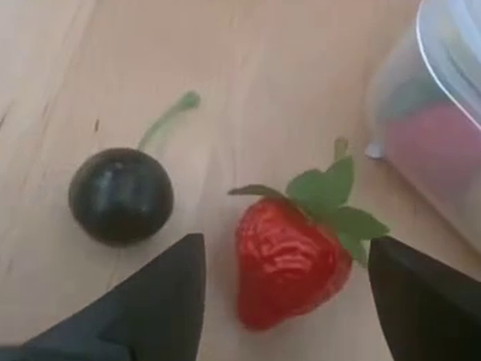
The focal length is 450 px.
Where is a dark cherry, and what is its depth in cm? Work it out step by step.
Position in the image: (122, 195)
Edge pixels: (86, 232), (157, 161)
Size in pixels = sqrt((157 - 86)^2 + (232 - 161)^2) = 100 px
Physical size ≈ 2.4 cm
Distance = focal length * physical size / size in pixels = 450 * 2.4 / 100 = 10.8 cm
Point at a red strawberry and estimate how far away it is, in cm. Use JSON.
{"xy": [286, 256], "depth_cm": 11.1}
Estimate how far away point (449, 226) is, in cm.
15.3
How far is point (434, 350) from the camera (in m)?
0.076
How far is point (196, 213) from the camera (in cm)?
12.8
